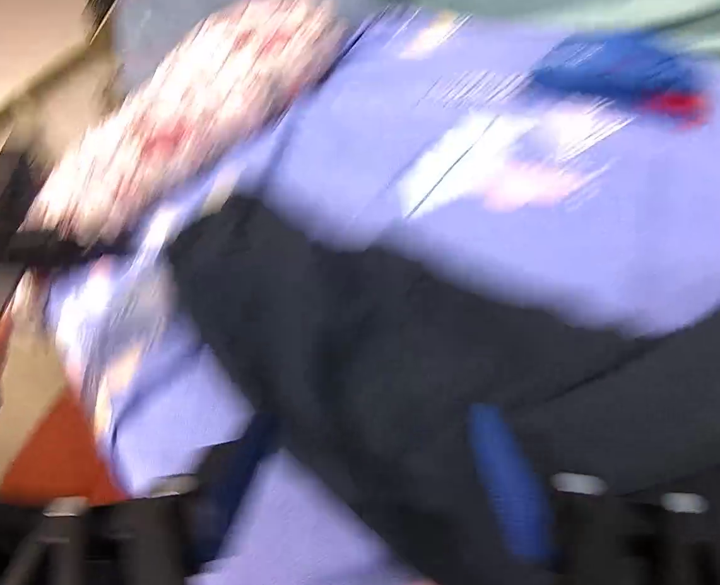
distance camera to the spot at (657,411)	13 cm
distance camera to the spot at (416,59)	56 cm
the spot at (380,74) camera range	57 cm
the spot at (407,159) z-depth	40 cm
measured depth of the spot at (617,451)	13 cm
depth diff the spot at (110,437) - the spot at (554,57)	-14 cm
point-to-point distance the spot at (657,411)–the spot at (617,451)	3 cm
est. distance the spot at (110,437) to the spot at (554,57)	60 cm
